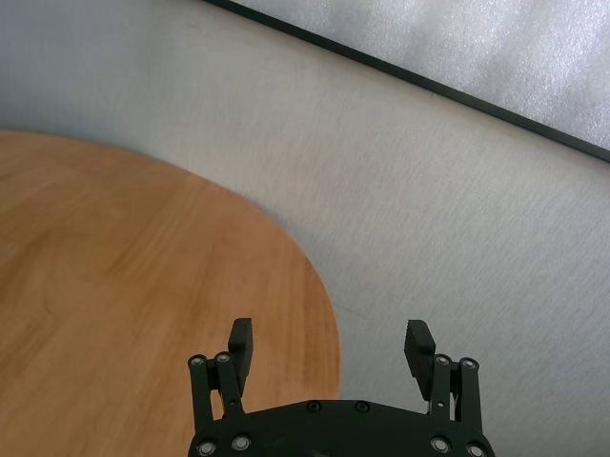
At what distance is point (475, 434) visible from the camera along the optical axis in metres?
0.101

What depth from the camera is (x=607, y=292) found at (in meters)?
0.510

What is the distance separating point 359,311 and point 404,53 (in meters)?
0.390

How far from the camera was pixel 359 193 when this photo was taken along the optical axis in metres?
0.545

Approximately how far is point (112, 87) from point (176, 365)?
47.7cm

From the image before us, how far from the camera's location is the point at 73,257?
14.00 inches

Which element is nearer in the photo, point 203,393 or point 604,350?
point 203,393

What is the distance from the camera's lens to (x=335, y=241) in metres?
0.585

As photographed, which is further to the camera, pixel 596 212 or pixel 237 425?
pixel 596 212

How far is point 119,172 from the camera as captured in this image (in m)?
0.524

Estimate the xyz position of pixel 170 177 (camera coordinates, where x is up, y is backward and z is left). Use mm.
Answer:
(80, -562, 202)

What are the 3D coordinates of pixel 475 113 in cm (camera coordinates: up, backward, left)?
(14.6, -46.5, -21.2)

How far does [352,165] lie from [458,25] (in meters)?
0.208

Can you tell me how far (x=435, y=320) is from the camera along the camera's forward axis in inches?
23.41

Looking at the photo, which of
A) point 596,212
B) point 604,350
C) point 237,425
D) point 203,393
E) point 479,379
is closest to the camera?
point 237,425

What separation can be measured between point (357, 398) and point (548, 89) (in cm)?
57.4

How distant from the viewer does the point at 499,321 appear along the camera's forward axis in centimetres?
56.8

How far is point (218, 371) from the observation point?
136 mm

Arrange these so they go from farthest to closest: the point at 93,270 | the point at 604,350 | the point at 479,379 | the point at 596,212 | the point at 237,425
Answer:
1. the point at 479,379
2. the point at 604,350
3. the point at 596,212
4. the point at 93,270
5. the point at 237,425

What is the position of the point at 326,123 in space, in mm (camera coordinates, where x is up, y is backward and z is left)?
(148, -518, -30)

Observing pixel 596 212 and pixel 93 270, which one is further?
pixel 596 212

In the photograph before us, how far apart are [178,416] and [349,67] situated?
431 millimetres

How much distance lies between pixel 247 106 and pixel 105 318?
1.144 ft
